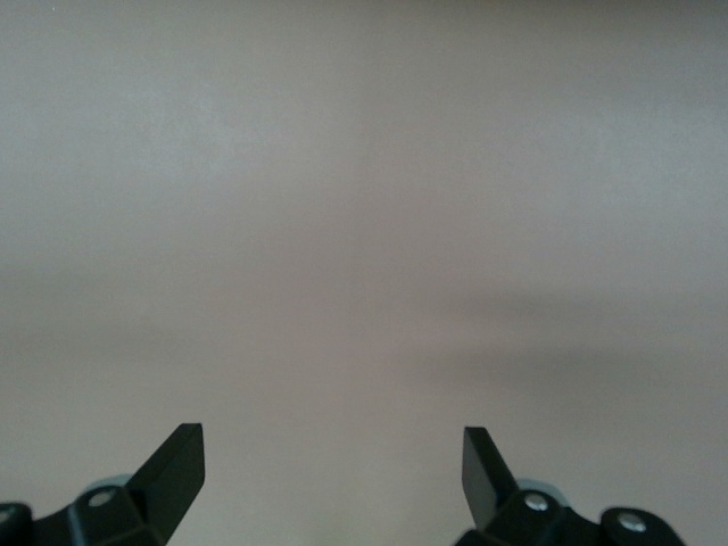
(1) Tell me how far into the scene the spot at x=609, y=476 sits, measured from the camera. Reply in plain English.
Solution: Relative to the camera, the spot at x=609, y=476 sits at a depth of 608 mm.
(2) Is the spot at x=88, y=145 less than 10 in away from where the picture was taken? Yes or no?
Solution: no
